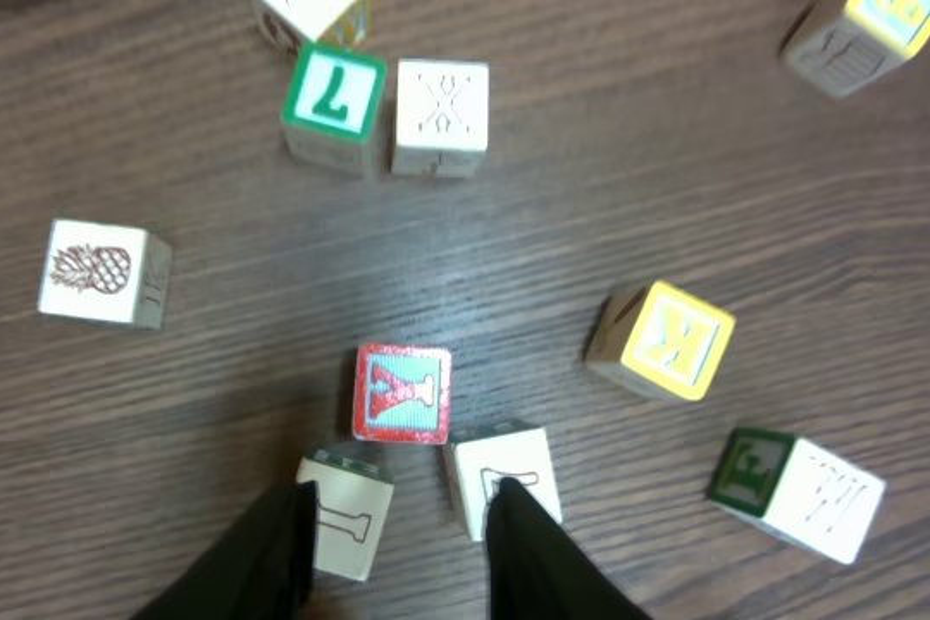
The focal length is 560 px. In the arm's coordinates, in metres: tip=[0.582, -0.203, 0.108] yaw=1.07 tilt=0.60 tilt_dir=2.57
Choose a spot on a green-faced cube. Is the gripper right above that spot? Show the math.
Green-faced cube: at (336, 92)
Going straight down, the gripper lands at: (365, 446)
Offset right in the picture ~ -0.012 m
Offset up in the picture ~ 0.117 m
Picture right, in the arm's axes = (cos(yaw), sin(yaw)) = (cos(1.07), sin(1.07)) = (0.480, 0.877)
Picture up, in the arm's axes = (-sin(yaw), cos(yaw)) = (-0.877, 0.480)
Move = offset right * picture right + offset up * picture up = -0.012 * (0.480, 0.877) + 0.117 * (-0.877, 0.480) = (-0.108, 0.046) m
New position = tip + move = (0.582, -0.203) + (-0.108, 0.046) = (0.474, -0.157) m
Distance to move = sqrt((-0.108)**2 + 0.046**2) = 0.117 m
Lined up (within 0.02 m)? 0.117 >= 0.02, so no
